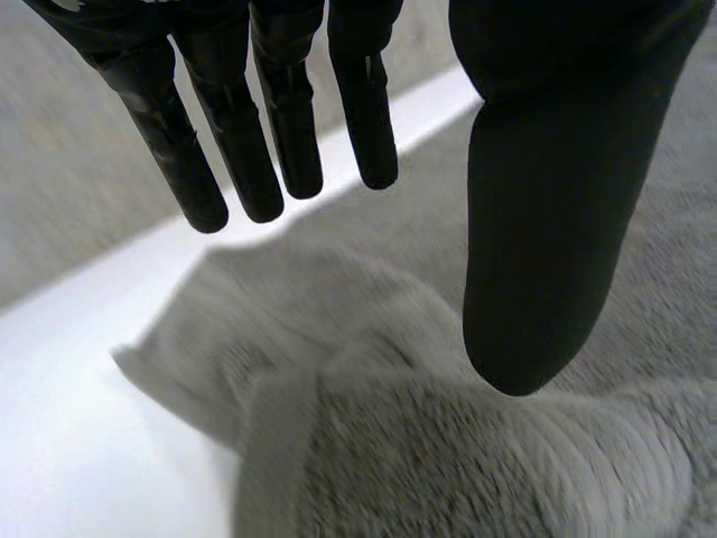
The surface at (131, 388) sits 35.6 centimeters from the camera.
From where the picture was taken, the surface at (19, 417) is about 36.0 centimeters away.
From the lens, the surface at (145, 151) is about 54.9 centimeters away.
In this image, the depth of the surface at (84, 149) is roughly 51.6 centimeters.
